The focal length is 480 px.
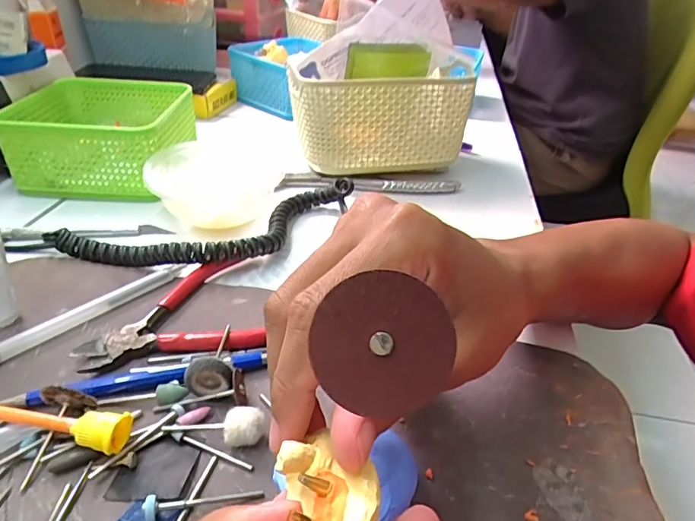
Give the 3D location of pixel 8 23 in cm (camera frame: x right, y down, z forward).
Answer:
(-27.2, -19.1, 39.0)

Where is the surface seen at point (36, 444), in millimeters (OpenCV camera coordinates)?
(-138, 82, 215)

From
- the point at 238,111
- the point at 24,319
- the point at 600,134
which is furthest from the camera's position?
the point at 600,134

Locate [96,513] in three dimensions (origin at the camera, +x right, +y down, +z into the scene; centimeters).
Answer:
(-10.2, 10.3, 19.7)

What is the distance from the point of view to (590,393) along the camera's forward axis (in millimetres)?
264

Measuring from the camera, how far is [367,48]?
42.2 centimetres

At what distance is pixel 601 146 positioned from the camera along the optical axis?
108.9 centimetres

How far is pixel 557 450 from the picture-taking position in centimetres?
23.4

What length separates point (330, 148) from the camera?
0.423 m

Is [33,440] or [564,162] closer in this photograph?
[33,440]

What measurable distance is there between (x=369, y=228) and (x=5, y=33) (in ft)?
1.308

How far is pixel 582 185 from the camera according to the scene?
3.909ft

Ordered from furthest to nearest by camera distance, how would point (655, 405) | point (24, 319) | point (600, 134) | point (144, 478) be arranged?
point (655, 405)
point (600, 134)
point (24, 319)
point (144, 478)

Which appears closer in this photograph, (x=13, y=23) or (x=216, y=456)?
(x=216, y=456)

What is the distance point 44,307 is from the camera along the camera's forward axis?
295 millimetres

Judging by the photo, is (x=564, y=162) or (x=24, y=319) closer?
(x=24, y=319)

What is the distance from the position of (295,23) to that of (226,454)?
0.742 metres

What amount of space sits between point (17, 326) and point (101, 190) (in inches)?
6.07

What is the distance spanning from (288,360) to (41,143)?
0.338 metres

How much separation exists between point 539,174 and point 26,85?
3.458 ft

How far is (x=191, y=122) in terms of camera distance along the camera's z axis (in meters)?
0.466

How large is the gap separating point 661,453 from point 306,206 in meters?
1.263

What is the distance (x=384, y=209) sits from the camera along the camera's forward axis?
17.7 centimetres
